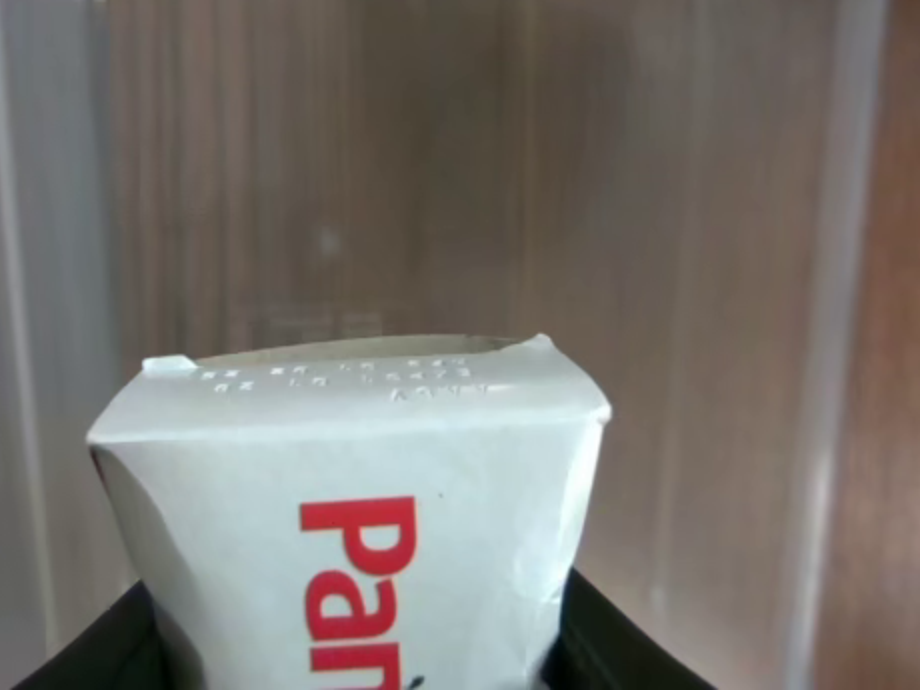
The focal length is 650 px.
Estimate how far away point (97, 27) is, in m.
0.161
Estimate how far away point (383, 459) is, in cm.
6.5
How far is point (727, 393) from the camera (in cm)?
21.3
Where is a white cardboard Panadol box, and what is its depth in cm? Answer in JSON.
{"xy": [351, 479], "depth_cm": 6.5}
